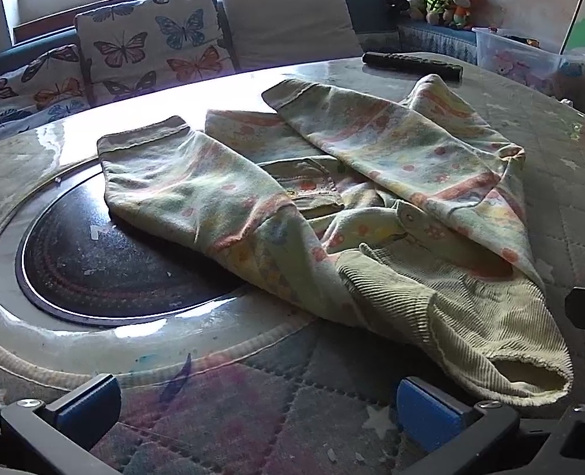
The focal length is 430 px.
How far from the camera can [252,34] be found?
1761 millimetres

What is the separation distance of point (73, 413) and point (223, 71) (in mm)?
1822

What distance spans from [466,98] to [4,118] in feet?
5.301

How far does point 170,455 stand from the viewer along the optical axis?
16.0 cm

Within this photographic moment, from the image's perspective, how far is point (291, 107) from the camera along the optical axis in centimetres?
42.5

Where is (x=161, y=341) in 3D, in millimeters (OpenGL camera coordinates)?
(-69, -54, -214)

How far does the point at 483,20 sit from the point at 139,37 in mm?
1578

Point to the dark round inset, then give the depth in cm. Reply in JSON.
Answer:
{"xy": [118, 262], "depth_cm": 27.4}

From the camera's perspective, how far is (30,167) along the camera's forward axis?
0.415 m

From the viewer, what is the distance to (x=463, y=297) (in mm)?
212

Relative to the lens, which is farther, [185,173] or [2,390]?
[185,173]

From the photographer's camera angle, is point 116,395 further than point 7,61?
No

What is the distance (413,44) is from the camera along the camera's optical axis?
1.989m

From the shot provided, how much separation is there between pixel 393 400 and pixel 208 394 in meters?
0.085

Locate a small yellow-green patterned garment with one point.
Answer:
(332, 210)

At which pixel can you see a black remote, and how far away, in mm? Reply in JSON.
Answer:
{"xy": [411, 64], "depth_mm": 637}

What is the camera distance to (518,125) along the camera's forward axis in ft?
1.503

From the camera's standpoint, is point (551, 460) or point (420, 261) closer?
point (551, 460)

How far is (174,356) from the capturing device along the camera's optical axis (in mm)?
205

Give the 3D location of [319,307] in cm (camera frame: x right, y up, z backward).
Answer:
(1.4, -3.5, -21.6)
